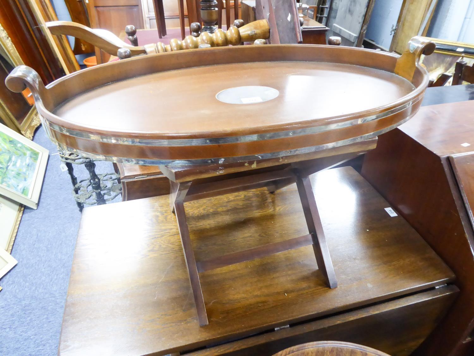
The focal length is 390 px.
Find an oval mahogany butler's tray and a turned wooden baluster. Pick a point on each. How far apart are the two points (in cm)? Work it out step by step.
Oval mahogany butler's tray: at (228, 103), depth ≈ 65.6 cm
Turned wooden baluster: at (220, 37), depth ≈ 98.5 cm
Offset across the image ≈ 22.9 cm
Depth offset = 98.5 - 65.6 = 32.9 cm
Straight-line distance = √(offset across the image² + depth offset²) = √(22.9² + 32.9²) = 40.1 cm
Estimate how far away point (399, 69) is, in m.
0.730
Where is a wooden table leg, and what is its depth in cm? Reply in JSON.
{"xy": [190, 255], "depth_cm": 79.6}
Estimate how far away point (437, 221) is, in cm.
91.2
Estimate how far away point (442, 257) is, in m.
0.912
